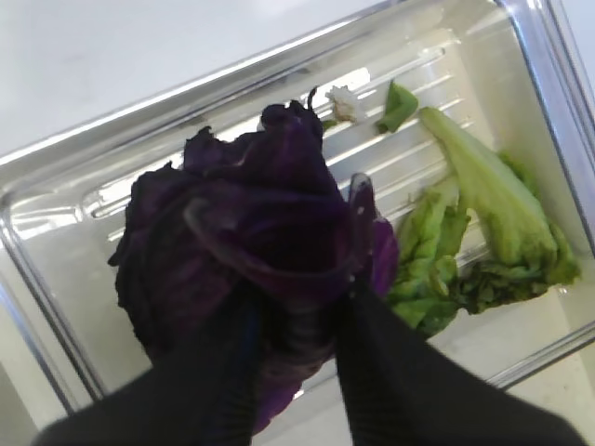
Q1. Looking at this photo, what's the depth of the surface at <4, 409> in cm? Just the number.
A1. 18.7

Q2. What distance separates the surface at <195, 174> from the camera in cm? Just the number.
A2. 16.7

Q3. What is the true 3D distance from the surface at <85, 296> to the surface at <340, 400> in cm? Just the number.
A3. 11.8

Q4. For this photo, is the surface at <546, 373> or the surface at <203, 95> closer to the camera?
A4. surface at <203, 95>

